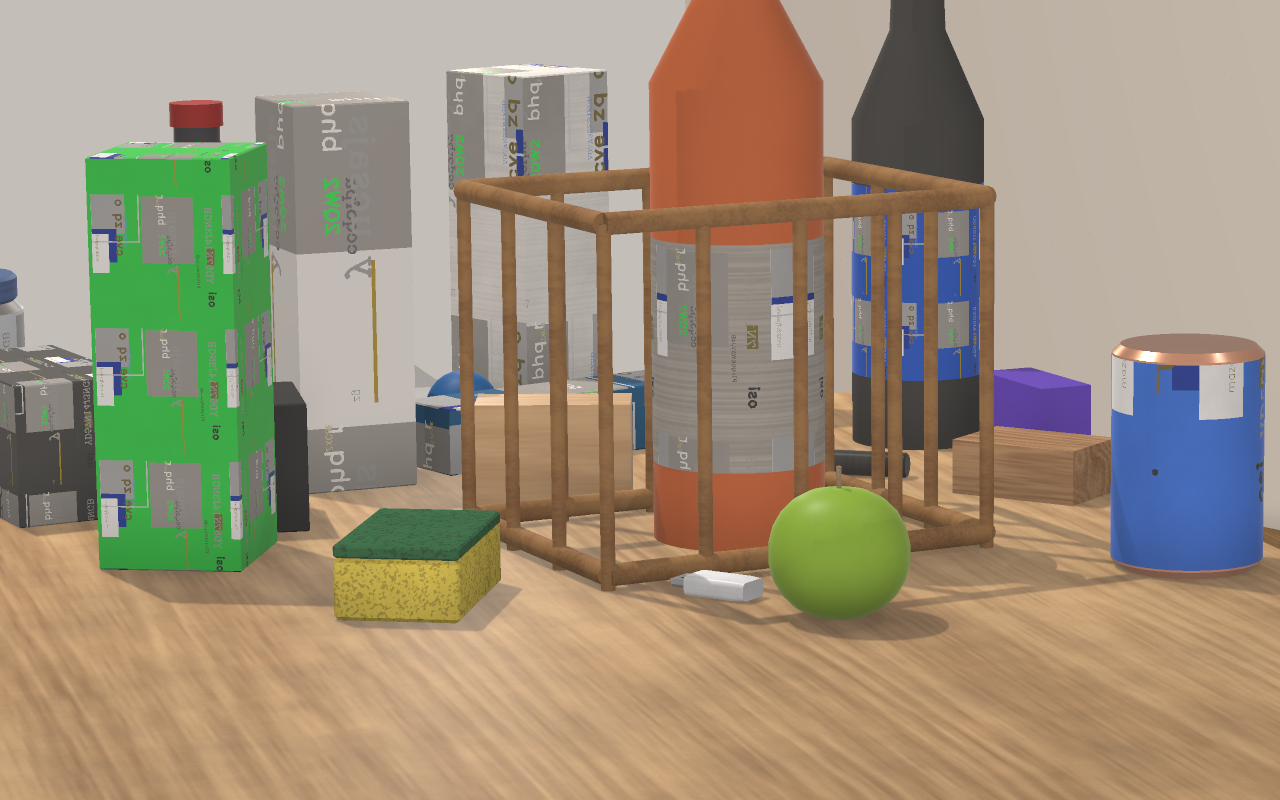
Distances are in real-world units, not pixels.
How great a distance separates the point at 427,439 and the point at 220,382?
11.59 inches

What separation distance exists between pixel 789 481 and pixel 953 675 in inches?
11.29

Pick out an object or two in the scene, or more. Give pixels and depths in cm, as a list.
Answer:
- can (1187, 455): 190.9 cm

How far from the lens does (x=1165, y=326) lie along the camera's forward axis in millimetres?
6987

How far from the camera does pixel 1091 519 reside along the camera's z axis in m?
2.072

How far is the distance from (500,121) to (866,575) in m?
0.578

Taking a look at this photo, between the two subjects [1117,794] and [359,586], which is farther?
[359,586]

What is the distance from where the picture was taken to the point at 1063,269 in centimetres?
717.4

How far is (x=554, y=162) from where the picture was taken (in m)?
2.312

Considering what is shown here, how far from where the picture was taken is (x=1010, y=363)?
7313 millimetres

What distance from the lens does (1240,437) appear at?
191.5cm

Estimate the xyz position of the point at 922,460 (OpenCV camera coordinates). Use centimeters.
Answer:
(15.9, 3.4, 224.6)

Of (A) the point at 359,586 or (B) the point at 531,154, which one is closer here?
(A) the point at 359,586

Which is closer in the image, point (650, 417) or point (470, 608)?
point (470, 608)

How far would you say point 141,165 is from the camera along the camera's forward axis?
6.363 feet

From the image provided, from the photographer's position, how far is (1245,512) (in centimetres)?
192.3

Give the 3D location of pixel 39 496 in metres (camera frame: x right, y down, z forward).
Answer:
(-0.314, 0.050, 2.086)

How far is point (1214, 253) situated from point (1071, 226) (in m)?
0.353
